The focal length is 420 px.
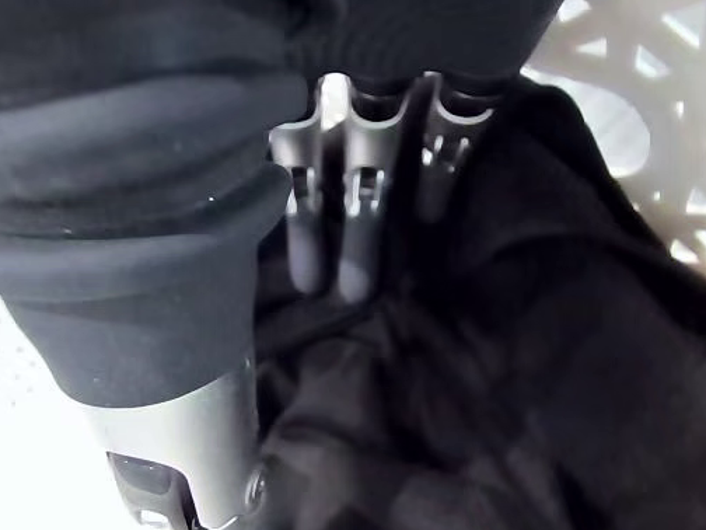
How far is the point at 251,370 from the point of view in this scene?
0.078m

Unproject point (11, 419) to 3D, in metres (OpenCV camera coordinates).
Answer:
(-0.149, 0.068, 0.188)

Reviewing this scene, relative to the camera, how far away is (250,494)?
0.279 feet

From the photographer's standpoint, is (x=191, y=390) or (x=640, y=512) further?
(x=640, y=512)

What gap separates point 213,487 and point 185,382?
0.077ft

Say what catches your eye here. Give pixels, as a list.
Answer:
- black clothes (598,373)

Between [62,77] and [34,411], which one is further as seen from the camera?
[34,411]

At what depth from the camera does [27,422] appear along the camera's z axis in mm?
191

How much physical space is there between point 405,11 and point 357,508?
0.133m

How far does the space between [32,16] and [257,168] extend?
28mm

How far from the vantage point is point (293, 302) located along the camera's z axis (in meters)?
0.149

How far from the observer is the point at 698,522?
12.0cm

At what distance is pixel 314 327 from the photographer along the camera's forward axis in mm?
148

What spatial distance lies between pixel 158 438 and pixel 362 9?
0.240 ft

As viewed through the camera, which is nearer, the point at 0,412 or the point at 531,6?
the point at 531,6

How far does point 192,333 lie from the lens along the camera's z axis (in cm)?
6.4

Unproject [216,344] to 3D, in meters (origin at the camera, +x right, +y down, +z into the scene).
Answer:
(-0.022, 0.013, 0.068)

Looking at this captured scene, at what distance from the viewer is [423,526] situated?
0.424 ft
